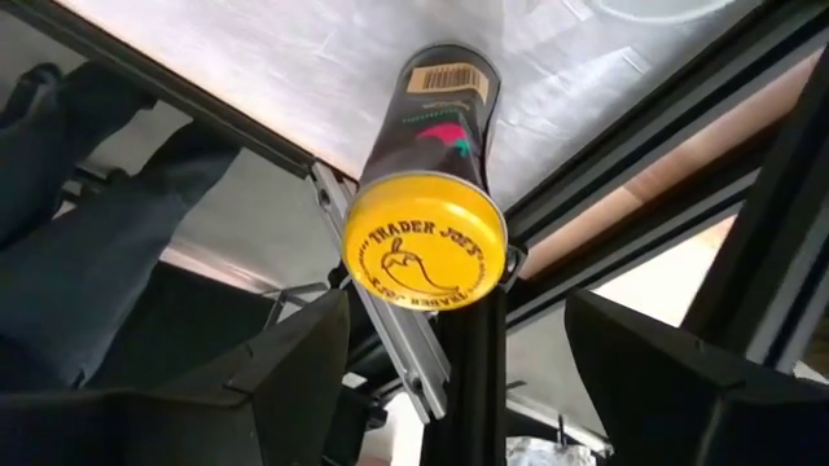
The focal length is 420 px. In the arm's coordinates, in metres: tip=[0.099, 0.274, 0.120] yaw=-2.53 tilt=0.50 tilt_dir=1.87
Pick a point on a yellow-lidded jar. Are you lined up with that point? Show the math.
Yellow-lidded jar: pixel (424, 194)
Where the gripper would land: (469, 251)
Offset right in the picture ≈ -0.014 m
Offset up in the picture ≈ 0.017 m
Picture right, in the arm's axes = (cos(yaw), sin(yaw)) = (cos(-2.53), sin(-2.53)) = (-0.819, -0.574)
Picture up, in the arm's axes = (-sin(yaw), cos(yaw)) = (0.574, -0.819)
Move = offset right × picture right + offset up × picture up = -0.014 × (-0.819, -0.574) + 0.017 × (0.574, -0.819) = (0.021, -0.006) m
Goal = tip + move = (0.099, 0.274) + (0.021, -0.006) = (0.120, 0.268) m
Length of the move = √(0.021² + (-0.006)²) = 0.022 m
Lined up (within 0.02 m)? 0.022 ≥ 0.02, so no
